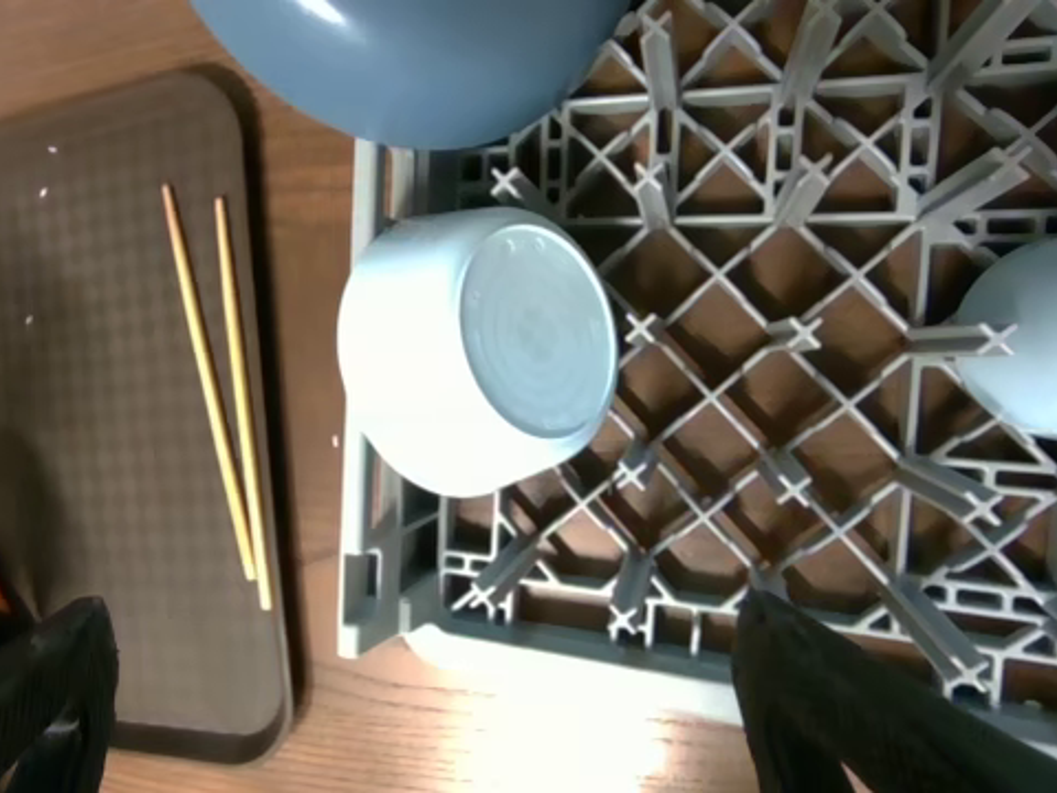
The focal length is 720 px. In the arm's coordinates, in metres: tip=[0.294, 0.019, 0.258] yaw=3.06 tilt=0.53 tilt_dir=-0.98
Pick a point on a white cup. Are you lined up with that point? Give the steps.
White cup: at (1055, 331)
Going straight down, the gripper lands at: (622, 457)
Error right in the image ≈ 0.137 m
Error up in the image ≈ 0.052 m
Image right, in the arm's axes = (cos(yaw), sin(yaw)) = (cos(3.06), sin(3.06)) = (-0.997, 0.082)
Image up, in the arm's axes = (-sin(yaw), cos(yaw)) = (-0.082, -0.997)
Move = error right · image right + error up · image up = 0.137 · (-0.997, 0.082) + 0.052 · (-0.082, -0.997) = (-0.141, -0.041) m
New position = tip + move = (0.294, 0.019) + (-0.141, -0.041) = (0.153, -0.022) m
Length of the move = √((-0.141)² + (-0.041)²) = 0.147 m
Lined up (within 0.02 m)? 0.147 ≥ 0.02, so no
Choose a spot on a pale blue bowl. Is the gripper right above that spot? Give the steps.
Pale blue bowl: at (478, 349)
Going straight down, the gripper lands at: (622, 457)
Error right in the image ≈ -0.038 m
Error up in the image ≈ 0.047 m
Image right, in the arm's axes = (cos(yaw), sin(yaw)) = (cos(3.06), sin(3.06)) = (-0.997, 0.082)
Image up, in the arm's axes = (-sin(yaw), cos(yaw)) = (-0.082, -0.997)
Move = error right · image right + error up · image up = -0.038 · (-0.997, 0.082) + 0.047 · (-0.082, -0.997) = (0.034, -0.050) m
New position = tip + move = (0.294, 0.019) + (0.034, -0.050) = (0.328, -0.031) m
Length of the move = √(0.034² + (-0.050)²) = 0.060 m
Lined up (within 0.02 m)? 0.060 ≥ 0.02, so no
